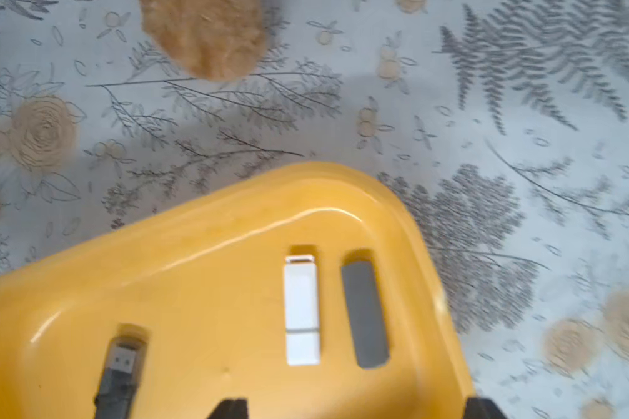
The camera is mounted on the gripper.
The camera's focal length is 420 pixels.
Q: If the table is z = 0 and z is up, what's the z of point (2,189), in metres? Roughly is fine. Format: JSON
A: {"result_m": 0.00}
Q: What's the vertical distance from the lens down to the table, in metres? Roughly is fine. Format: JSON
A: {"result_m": 0.25}
